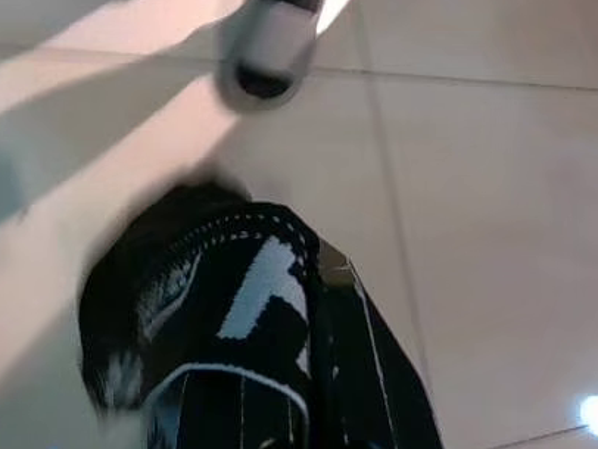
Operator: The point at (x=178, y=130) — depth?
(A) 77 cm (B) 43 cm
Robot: (A)
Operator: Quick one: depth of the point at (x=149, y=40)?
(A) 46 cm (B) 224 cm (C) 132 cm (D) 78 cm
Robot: (D)
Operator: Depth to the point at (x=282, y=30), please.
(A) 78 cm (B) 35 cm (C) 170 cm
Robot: (A)
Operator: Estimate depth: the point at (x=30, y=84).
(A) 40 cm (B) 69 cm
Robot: (B)
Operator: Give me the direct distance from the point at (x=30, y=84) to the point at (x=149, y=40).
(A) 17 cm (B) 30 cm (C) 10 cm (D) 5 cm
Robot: (A)
